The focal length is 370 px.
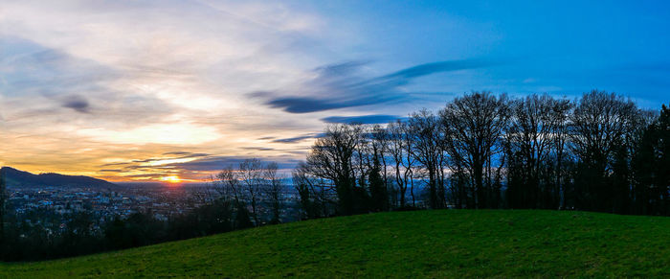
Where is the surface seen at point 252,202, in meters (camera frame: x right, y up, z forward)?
(-14.09, -10.75, 62.44)

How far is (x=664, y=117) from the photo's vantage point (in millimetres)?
43781

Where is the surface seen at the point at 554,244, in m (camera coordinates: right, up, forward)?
(11.95, -5.68, 19.97)

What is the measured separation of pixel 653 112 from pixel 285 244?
54.0 metres

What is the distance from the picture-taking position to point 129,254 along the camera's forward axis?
31281 mm

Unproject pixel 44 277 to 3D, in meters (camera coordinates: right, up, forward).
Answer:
(-16.75, -7.95, 21.16)

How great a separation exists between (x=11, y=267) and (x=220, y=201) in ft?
98.9

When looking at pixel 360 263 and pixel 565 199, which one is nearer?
pixel 360 263

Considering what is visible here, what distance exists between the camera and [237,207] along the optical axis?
5612 cm

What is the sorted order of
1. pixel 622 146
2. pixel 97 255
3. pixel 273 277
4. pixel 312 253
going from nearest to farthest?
pixel 273 277 < pixel 312 253 < pixel 97 255 < pixel 622 146

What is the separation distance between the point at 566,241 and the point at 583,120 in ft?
120

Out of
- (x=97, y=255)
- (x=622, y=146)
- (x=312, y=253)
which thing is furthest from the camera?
(x=622, y=146)

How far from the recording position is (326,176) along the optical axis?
189ft

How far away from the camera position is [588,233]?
21297 mm

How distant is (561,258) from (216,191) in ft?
195

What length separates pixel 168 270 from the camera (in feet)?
70.9

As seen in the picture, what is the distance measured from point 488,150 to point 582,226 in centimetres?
2702

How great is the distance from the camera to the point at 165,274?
2058 cm

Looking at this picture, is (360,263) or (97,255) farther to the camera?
(97,255)

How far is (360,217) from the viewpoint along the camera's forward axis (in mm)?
39312

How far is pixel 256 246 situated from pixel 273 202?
34.2 metres

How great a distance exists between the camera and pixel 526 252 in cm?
1884

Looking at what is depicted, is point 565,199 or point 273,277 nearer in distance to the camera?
point 273,277
